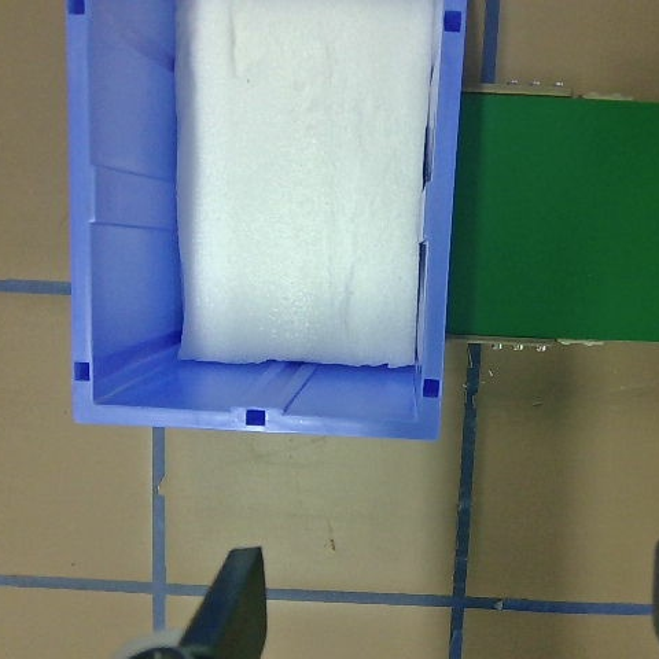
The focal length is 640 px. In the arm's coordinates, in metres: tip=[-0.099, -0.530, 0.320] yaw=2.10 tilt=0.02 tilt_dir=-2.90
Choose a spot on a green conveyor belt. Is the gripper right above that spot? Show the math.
Green conveyor belt: pixel (613, 220)
Where the gripper would land: (428, 405)
Gap right in the image ≈ 0.120 m
Gap up in the image ≈ 0.104 m
Image right, in the arm's axes = (cos(yaw), sin(yaw)) = (cos(2.10), sin(2.10)) = (-0.505, 0.863)
Image up, in the arm's axes = (-sin(yaw), cos(yaw)) = (-0.863, -0.505)
Move = gap right × image right + gap up × image up = 0.120 × (-0.505, 0.863) + 0.104 × (-0.863, -0.505) = (-0.150, 0.051) m
Target = tip + move = (-0.099, -0.530) + (-0.150, 0.051) = (-0.249, -0.479) m
Length of the move = √((-0.150)² + 0.051²) = 0.158 m
Lined up (within 0.02 m)? 0.158 ≥ 0.02, so no
